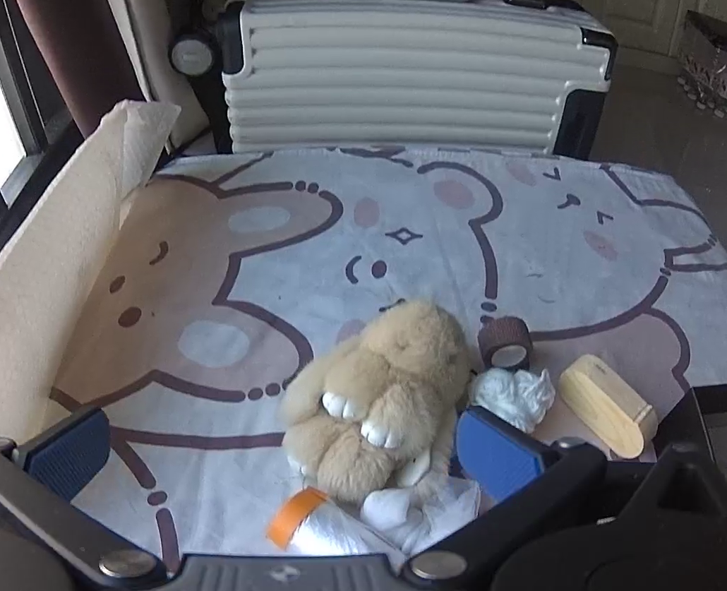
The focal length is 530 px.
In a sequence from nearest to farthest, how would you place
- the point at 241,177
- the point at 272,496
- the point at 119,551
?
the point at 119,551, the point at 272,496, the point at 241,177

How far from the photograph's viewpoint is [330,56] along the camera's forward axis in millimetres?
552

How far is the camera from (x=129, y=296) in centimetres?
48.0

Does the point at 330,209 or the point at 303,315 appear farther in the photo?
the point at 330,209

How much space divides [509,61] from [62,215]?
508 millimetres

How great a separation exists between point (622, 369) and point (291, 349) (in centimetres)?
29.8

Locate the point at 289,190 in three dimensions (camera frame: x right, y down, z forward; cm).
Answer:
(-8.2, -11.8, 58.4)

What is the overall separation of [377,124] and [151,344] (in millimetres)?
374

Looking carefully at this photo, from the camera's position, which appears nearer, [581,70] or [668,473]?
[668,473]

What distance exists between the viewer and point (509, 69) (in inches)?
22.53

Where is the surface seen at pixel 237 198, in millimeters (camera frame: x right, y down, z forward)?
(-141, -111, 578)

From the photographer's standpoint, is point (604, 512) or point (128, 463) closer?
point (604, 512)

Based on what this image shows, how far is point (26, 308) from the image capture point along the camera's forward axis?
0.329 m

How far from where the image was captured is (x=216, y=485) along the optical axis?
1.170 ft

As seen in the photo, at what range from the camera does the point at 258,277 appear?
1.628 feet

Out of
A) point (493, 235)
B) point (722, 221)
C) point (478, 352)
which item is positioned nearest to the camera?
point (478, 352)

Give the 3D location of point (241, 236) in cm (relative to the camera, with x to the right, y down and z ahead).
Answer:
(-12.7, -6.2, 53.7)

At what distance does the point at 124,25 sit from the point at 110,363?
0.352 meters

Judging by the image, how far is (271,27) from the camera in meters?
0.518

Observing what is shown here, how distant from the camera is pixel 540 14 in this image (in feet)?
1.822

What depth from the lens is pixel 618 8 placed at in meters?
1.259

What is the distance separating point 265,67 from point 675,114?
1220 millimetres

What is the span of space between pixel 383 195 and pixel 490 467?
19.19 inches
